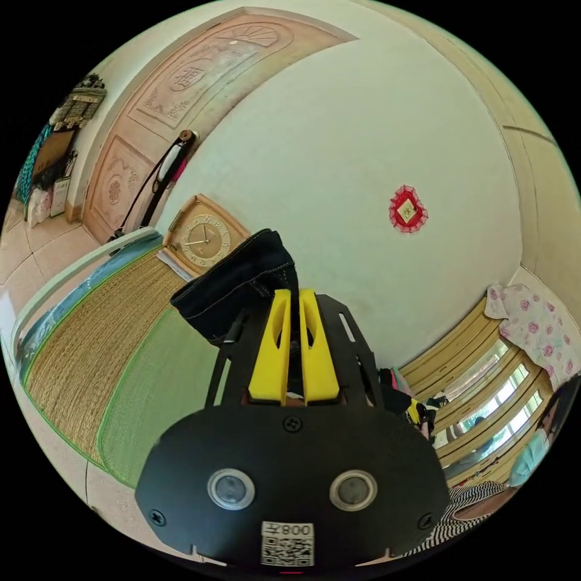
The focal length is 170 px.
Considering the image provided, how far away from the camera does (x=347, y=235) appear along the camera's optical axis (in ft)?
3.31

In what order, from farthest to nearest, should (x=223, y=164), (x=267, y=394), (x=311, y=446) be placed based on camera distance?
(x=223, y=164) → (x=267, y=394) → (x=311, y=446)

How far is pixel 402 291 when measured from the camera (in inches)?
48.86

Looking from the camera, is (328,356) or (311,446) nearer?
(311,446)

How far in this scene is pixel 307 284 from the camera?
119.1 cm

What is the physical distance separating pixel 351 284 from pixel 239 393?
4.079 ft

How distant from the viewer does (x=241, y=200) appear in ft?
2.81

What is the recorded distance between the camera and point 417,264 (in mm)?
1106

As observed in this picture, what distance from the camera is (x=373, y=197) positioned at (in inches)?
34.41

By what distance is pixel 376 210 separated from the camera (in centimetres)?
91.6

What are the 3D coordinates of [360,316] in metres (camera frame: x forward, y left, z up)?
(1.387, -0.567, -0.174)

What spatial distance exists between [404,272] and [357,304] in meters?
0.46

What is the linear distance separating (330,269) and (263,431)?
1.15 meters

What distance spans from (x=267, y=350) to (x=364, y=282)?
4.110 feet

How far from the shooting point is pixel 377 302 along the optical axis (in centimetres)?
130.7

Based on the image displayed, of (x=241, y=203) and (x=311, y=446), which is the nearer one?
(x=311, y=446)

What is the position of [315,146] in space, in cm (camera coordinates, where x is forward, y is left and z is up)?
(71.6, -11.9, 82.1)

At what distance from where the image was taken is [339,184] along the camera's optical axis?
83.8 centimetres

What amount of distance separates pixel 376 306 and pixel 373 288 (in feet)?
0.63

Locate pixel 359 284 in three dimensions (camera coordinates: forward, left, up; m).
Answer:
(1.214, -0.485, 0.087)

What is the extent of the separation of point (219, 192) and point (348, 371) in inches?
42.39

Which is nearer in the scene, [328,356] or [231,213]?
[328,356]

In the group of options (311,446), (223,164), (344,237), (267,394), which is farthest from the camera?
(344,237)
